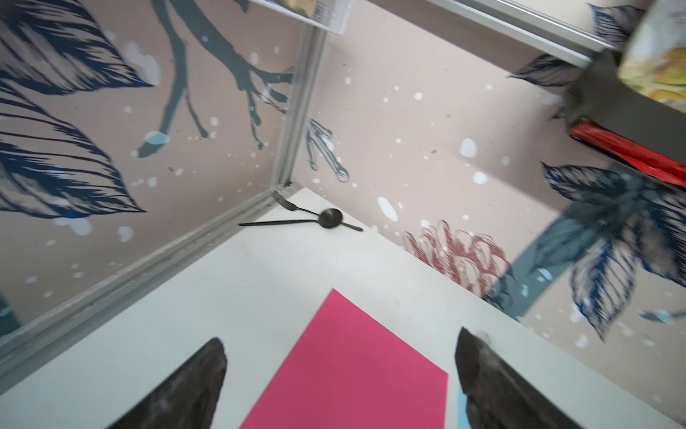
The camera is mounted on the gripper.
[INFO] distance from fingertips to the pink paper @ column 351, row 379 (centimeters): 26.4
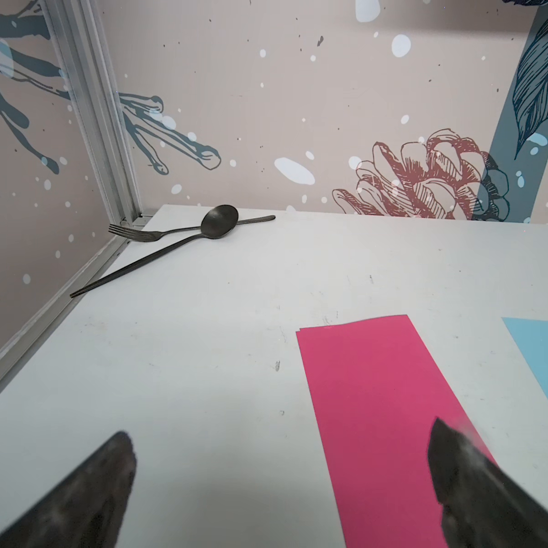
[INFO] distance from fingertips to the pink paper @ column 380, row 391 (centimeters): 15.8
